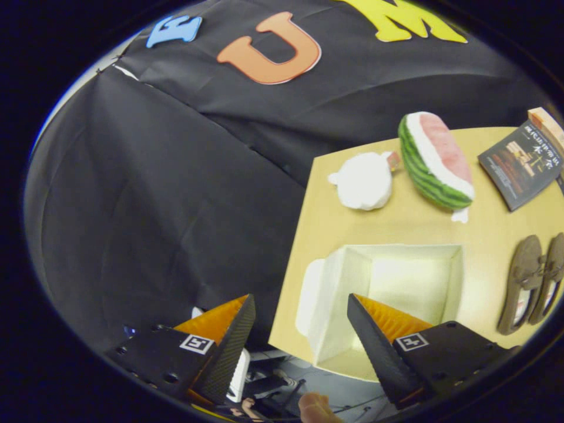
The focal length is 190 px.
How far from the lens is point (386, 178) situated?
379 mm

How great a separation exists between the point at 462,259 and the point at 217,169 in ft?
2.899

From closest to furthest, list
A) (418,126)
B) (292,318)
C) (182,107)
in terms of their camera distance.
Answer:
(418,126) < (292,318) < (182,107)

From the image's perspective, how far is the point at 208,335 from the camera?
7.7 cm

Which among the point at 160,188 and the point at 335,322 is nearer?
the point at 335,322

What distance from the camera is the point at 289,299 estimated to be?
1.636 ft

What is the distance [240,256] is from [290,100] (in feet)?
2.795

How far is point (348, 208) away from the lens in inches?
20.18

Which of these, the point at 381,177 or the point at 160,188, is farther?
the point at 160,188

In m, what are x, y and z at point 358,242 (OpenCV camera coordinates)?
(0.188, 0.088, 0.437)

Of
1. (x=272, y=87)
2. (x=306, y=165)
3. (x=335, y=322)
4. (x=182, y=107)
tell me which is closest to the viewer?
(x=335, y=322)

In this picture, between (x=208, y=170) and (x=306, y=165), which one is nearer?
(x=208, y=170)

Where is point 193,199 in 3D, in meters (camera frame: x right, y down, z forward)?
(-0.399, -0.062, 0.783)

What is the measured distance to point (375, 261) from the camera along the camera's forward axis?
363mm

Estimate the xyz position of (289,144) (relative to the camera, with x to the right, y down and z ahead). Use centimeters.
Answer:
(2.8, -33.9, 78.7)

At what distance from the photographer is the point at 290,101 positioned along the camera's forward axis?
1.864 ft

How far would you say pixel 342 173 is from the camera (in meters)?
0.453

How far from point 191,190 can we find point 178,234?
0.240 metres

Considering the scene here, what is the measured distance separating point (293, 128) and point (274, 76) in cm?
27.1

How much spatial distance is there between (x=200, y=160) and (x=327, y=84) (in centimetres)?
60.9

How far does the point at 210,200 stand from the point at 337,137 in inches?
24.76

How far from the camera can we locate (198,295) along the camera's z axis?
2.912 ft

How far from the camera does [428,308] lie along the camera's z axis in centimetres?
23.1
